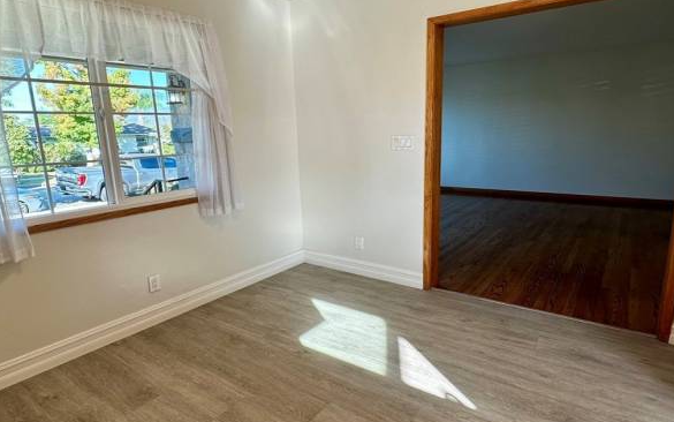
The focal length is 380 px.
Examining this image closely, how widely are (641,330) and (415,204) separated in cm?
162

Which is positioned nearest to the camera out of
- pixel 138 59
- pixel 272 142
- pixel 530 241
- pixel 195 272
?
pixel 138 59

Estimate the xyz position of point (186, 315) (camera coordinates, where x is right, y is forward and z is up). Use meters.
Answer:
(-1.15, 2.80, -0.78)

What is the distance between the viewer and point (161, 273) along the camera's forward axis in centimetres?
267

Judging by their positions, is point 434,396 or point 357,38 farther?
point 357,38

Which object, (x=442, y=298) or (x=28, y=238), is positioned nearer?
(x=28, y=238)

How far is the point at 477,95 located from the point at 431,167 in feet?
15.6

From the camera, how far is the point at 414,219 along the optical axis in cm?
319

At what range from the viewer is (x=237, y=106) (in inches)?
119

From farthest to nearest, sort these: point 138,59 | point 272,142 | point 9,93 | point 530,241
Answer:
point 530,241
point 272,142
point 138,59
point 9,93

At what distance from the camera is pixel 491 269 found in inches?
142

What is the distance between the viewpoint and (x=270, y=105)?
3.32m

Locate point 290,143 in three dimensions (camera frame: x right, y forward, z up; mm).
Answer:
(-459, 3600, 662)

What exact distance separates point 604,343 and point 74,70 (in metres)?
3.59

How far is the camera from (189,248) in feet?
9.28

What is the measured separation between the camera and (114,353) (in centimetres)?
232

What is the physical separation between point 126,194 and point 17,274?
2.42ft

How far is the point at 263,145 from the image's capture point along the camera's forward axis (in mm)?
3314

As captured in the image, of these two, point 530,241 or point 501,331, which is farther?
point 530,241

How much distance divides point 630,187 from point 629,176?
160 millimetres

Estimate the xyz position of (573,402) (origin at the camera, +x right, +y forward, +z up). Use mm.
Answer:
(1116, 1944, -908)

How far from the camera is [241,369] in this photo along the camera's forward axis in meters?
2.17

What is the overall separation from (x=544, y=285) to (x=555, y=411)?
5.11 feet
